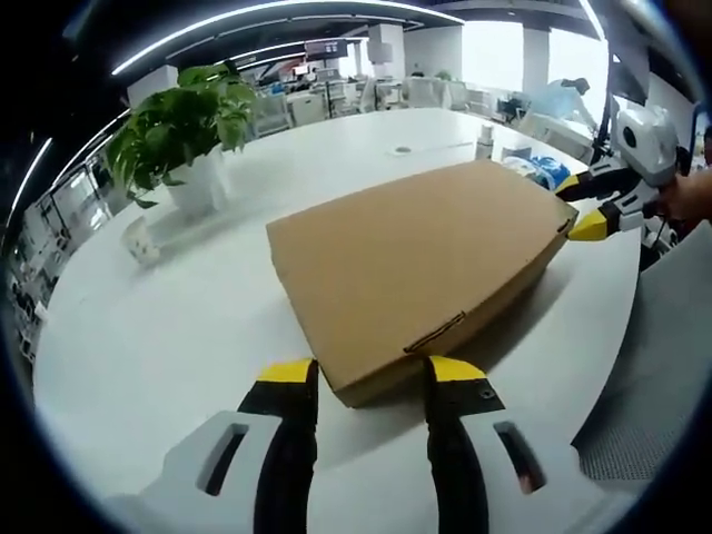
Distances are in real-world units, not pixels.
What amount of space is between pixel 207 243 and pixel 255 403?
36.7 cm

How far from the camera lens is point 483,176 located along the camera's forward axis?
0.755 ft

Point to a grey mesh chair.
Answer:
(656,379)

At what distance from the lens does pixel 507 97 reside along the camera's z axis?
10.867 feet

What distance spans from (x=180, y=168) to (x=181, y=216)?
0.568ft

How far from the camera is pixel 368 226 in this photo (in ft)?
0.576

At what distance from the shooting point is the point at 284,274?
0.150m

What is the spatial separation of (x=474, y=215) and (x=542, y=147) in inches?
33.32

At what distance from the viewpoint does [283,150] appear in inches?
25.38

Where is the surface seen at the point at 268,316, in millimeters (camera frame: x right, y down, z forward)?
(-105, 63, 234)

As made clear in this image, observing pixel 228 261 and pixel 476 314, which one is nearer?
pixel 476 314

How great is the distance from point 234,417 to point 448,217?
18.5cm

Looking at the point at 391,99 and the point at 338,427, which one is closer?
the point at 338,427

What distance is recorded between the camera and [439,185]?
0.215 m

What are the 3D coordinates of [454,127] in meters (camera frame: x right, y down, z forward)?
(0.332, -0.491, 0.745)

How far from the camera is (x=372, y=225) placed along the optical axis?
6.93 inches

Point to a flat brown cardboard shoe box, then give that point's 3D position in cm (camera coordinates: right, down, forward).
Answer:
(412, 267), at (2.8, 0.6, 14.4)

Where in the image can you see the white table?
(166, 334)

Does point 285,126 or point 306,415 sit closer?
point 306,415

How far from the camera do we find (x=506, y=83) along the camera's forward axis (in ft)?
10.886

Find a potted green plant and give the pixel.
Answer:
(184, 138)
